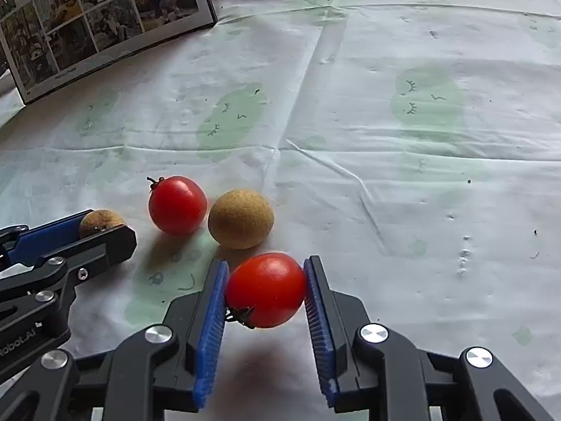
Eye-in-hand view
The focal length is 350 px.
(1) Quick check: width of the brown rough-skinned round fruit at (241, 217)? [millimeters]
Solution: A gripper closing on the brown rough-skinned round fruit at (241, 217) needs an opening of about 28 mm.
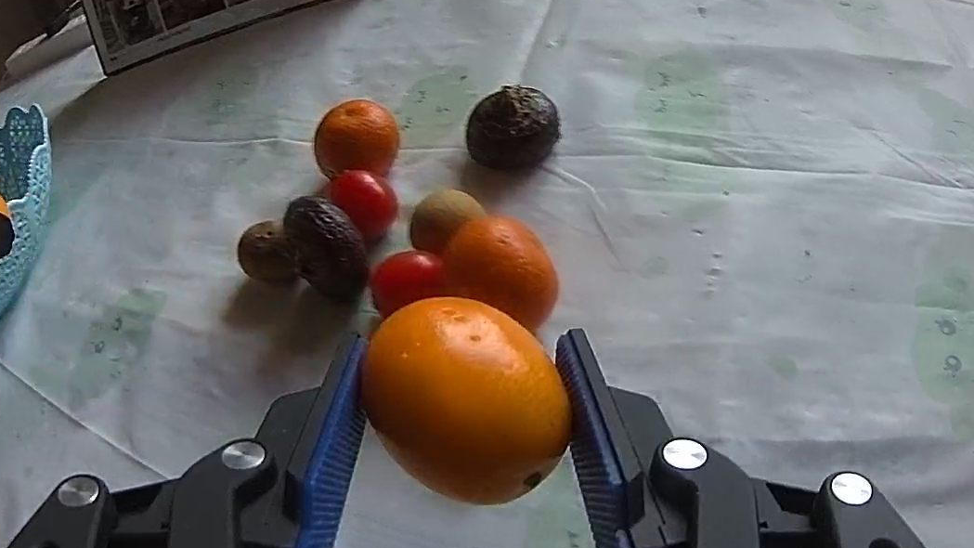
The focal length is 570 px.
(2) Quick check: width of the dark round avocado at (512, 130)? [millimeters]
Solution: A gripper closing on the dark round avocado at (512, 130) needs an opening of about 38 mm.
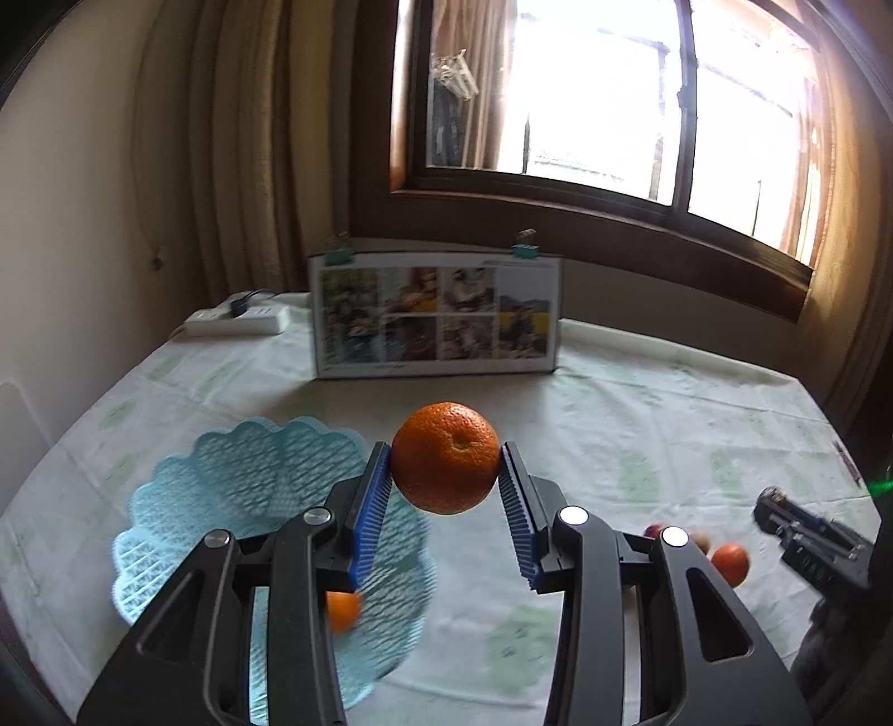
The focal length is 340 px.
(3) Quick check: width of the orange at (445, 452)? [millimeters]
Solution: A gripper closing on the orange at (445, 452) needs an opening of about 36 mm.
